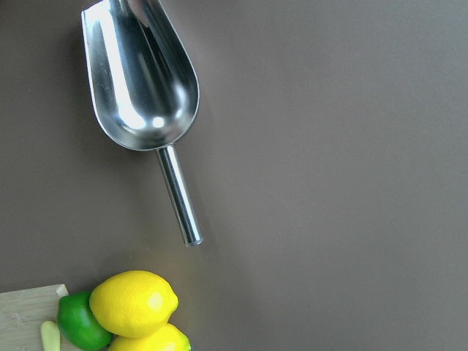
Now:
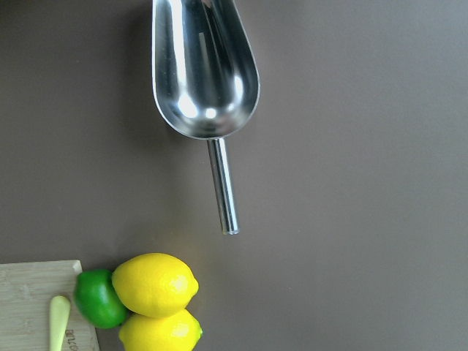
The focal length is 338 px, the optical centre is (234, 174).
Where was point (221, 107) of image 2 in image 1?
[169, 114]
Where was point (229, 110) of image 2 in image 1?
[177, 116]
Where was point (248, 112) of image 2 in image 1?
[192, 116]
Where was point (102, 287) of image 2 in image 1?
[81, 310]
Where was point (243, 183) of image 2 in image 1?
[210, 189]
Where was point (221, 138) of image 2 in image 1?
[169, 146]
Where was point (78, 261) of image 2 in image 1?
[63, 285]
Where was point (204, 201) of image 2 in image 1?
[174, 213]
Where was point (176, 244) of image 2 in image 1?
[154, 260]
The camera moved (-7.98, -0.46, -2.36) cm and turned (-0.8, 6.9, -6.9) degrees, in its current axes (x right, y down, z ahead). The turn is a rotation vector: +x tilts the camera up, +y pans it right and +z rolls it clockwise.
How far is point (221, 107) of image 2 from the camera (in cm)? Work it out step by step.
In image 1: (169, 114)
Lens distortion: small
Without the rotation = (169, 114) rotated by (0.8, -6.9, 6.9) degrees = (134, 97)
Shift in x = 134 - 221 = -87 px
Pixels from centre = 134 - 234 = -100 px
Depth = (focal length * move right - pixels from centre * move ahead) / shift = (338 * (-7.98) - (-100) * (-2.36)) / (-87) = (-2697.24 - 236) / (-87) = -2933.24 / (-87) = 33.7 cm
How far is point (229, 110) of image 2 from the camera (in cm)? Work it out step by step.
In image 1: (177, 116)
Lens distortion: small
Without the rotation = (177, 116) rotated by (0.8, -6.9, 6.9) degrees = (142, 100)
Shift in x = 142 - 229 = -87 px
Pixels from centre = 142 - 234 = -92 px
Depth = (focal length * move right - pixels from centre * move ahead) / shift = (338 * (-7.98) - (-92) * (-2.36)) / (-87) = (-2697.24 - 217.12) / (-87) = -2914.36 / (-87) = 33.5 cm
